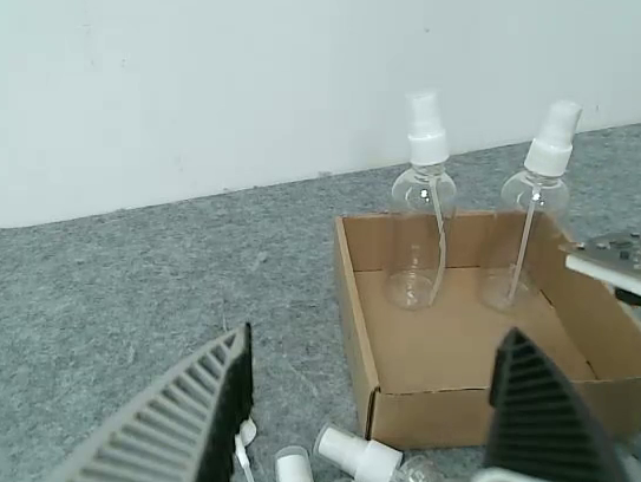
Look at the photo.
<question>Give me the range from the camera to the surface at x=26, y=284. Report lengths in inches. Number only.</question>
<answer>15.6</answer>
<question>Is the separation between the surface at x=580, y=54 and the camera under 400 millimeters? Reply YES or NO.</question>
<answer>NO</answer>
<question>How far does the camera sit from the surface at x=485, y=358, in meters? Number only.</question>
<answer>0.341</answer>
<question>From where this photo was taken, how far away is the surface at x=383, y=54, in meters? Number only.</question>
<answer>0.493</answer>
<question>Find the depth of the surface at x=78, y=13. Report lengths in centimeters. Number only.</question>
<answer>39.1</answer>
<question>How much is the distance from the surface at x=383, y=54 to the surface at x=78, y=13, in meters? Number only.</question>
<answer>0.256</answer>
